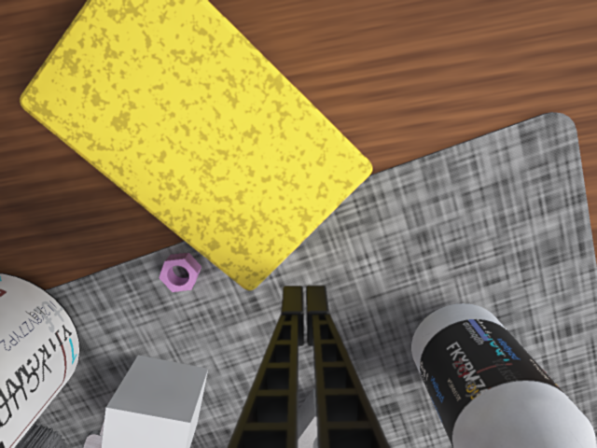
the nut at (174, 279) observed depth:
194 mm
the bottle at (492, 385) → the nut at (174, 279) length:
144 mm
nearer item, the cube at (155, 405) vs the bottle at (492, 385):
the bottle
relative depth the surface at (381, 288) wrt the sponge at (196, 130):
58 mm
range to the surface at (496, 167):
182 mm
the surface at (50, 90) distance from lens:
137 mm
